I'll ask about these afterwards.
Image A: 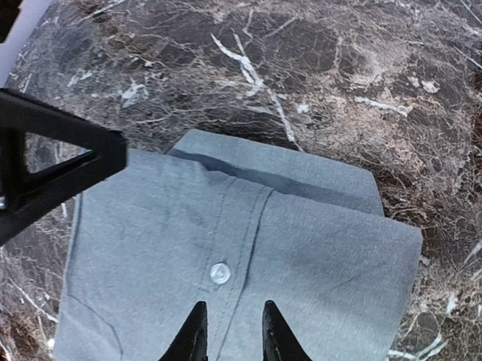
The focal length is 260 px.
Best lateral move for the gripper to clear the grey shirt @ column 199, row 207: right.
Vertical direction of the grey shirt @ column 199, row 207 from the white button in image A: up
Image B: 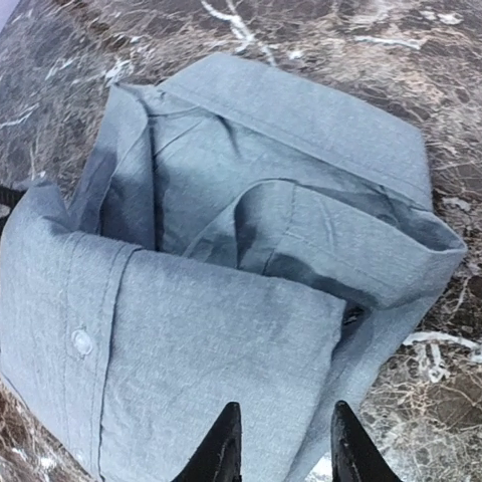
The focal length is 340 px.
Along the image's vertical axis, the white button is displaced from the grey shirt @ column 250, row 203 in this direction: down.
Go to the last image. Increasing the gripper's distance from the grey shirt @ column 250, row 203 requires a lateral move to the right.
